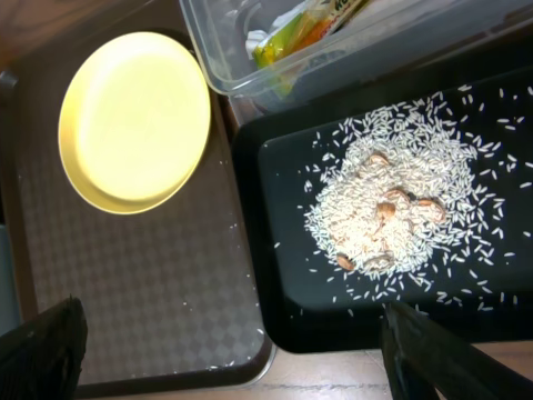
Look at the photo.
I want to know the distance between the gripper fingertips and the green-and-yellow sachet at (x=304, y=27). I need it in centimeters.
approximately 25.9 centimeters

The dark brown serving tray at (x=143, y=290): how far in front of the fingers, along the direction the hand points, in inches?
approximately 8.8 inches

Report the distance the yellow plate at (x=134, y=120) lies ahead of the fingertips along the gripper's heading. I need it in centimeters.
approximately 30.7 centimeters

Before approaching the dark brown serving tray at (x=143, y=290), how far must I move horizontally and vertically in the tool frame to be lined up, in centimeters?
8.8 centimeters to the left / 16.8 centimeters down

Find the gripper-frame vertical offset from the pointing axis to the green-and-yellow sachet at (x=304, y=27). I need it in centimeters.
7.6 centimeters up

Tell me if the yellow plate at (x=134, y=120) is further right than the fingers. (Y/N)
N

